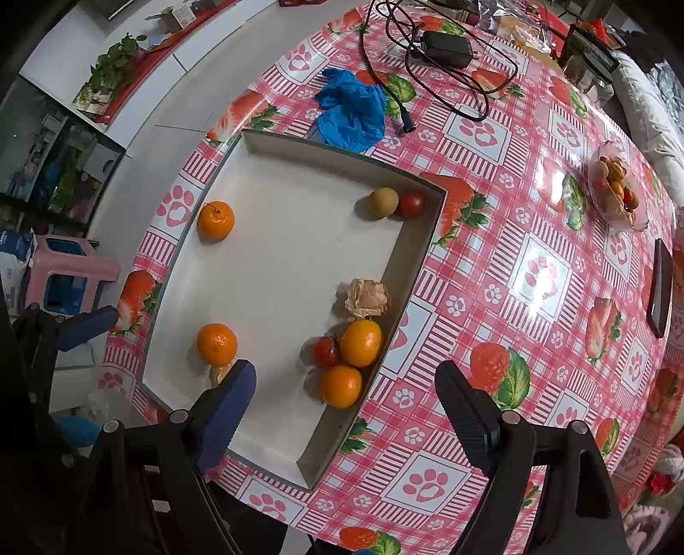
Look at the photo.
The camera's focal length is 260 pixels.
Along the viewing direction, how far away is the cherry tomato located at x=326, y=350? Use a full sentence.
Along the camera's viewing axis, the cherry tomato located at x=326, y=350 is 0.204 metres out.
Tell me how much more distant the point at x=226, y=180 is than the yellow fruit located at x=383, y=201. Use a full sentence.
The additional distance from the camera to the point at x=226, y=180, beyond the yellow fruit located at x=383, y=201, is 0.033 metres.
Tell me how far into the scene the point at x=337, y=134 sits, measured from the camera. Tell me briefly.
The depth of the point at x=337, y=134 is 0.234 metres.
